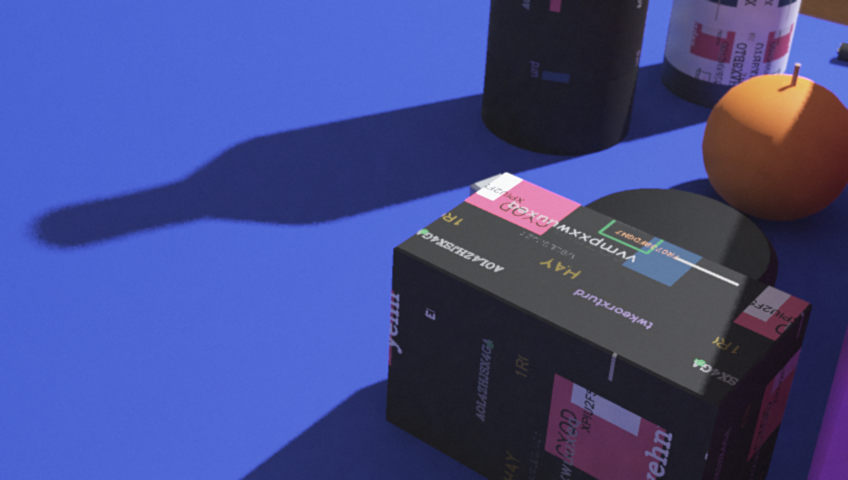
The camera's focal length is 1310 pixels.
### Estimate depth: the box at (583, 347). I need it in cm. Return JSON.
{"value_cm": 39.6}

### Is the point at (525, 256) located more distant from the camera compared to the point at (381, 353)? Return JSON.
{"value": false}

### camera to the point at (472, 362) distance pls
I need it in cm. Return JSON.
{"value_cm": 43.1}

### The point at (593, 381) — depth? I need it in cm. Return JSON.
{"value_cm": 40.0}

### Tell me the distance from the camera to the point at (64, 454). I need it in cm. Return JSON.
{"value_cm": 45.2}

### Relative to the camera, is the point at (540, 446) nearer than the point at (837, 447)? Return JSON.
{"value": false}

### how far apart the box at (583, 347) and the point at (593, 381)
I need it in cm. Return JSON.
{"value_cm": 1.2}

